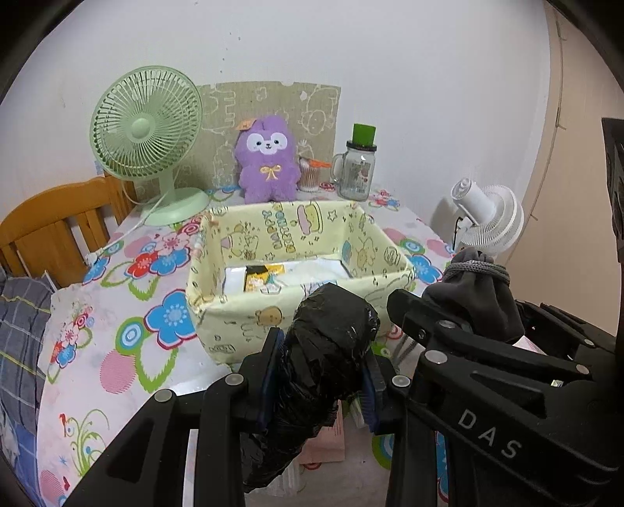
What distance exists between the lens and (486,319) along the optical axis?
87 millimetres

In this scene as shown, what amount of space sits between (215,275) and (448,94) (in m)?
0.837

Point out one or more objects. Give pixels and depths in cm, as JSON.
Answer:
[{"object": "desk fan", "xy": [146, 133], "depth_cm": 26.5}, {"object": "jar", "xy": [357, 172], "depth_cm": 51.4}, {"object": "plush toy", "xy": [267, 160], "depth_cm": 46.4}]

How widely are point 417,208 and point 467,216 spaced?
190 millimetres

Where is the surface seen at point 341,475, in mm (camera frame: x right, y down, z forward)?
(22, 168, 146)

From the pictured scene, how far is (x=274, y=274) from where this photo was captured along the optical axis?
0.278 meters

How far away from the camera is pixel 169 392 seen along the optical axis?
2.44 inches

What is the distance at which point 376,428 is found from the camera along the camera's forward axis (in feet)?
0.198

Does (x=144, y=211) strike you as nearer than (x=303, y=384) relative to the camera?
No

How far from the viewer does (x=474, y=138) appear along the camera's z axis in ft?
2.104

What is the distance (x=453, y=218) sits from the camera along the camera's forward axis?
2.841 feet

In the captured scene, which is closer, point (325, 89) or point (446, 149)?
point (325, 89)

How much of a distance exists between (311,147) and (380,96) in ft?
0.838

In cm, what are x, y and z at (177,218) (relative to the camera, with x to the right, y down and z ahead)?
(-28.3, -11.1, 42.7)

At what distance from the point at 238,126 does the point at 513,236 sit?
84.6 centimetres

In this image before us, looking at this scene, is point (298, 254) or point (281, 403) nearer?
point (281, 403)

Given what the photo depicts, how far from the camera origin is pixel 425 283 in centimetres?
34.2

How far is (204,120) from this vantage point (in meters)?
0.454
